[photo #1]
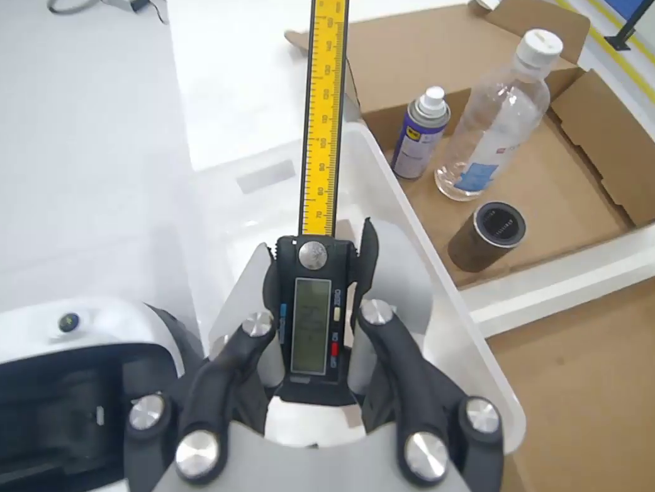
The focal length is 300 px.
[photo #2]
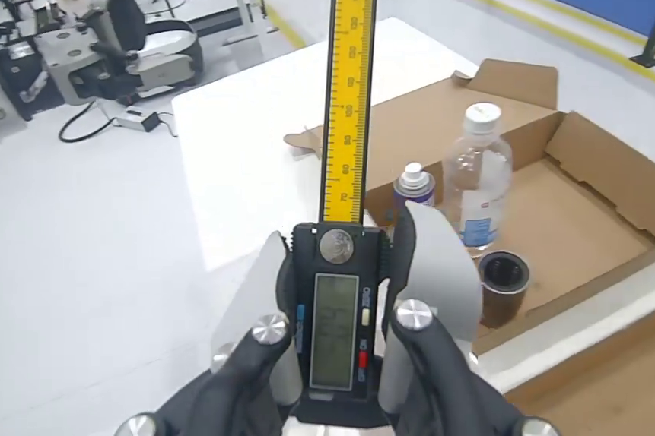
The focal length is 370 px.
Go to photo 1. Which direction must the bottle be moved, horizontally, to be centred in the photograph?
Left
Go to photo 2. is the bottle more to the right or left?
Right
